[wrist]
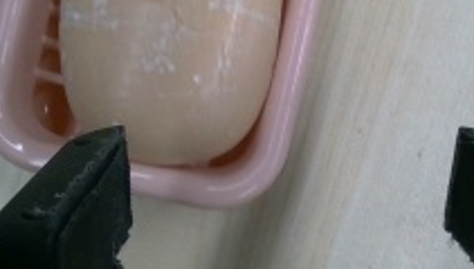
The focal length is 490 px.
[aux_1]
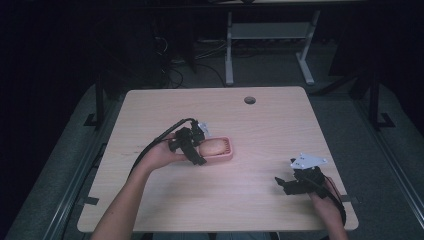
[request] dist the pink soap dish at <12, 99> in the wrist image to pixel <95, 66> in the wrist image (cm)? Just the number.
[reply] 3.1
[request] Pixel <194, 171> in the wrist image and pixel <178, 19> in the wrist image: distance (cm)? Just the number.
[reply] 4.0
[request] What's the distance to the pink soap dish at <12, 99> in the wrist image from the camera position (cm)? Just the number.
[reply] 13.4
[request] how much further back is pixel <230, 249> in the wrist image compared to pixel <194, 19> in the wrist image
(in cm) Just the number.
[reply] 4.1
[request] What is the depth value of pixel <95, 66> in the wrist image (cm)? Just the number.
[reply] 12.0
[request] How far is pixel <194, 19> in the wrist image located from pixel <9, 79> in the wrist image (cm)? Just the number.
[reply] 5.5
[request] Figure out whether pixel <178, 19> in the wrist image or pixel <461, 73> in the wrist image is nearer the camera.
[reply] pixel <178, 19> in the wrist image
